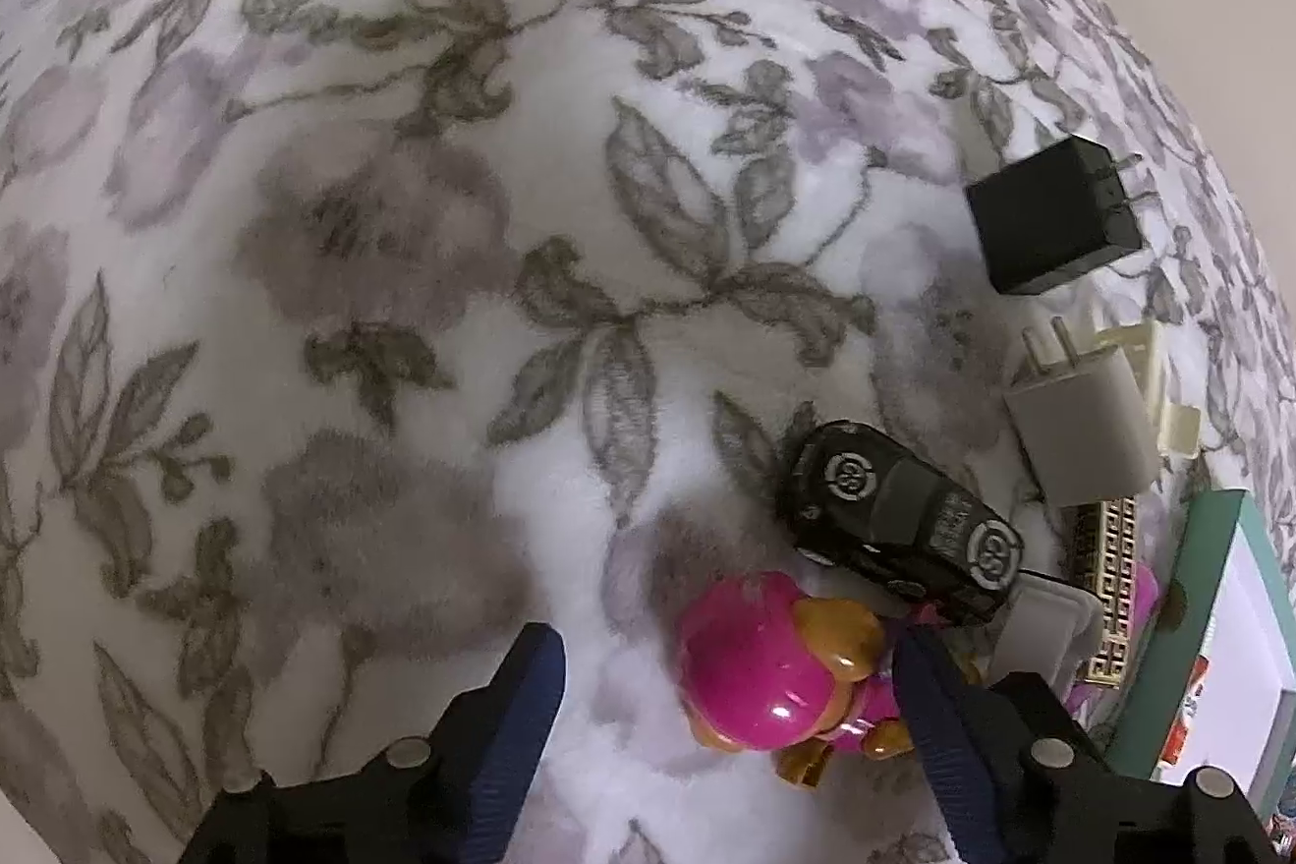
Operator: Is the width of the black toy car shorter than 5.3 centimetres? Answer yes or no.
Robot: Yes.
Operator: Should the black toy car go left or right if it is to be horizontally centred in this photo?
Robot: left
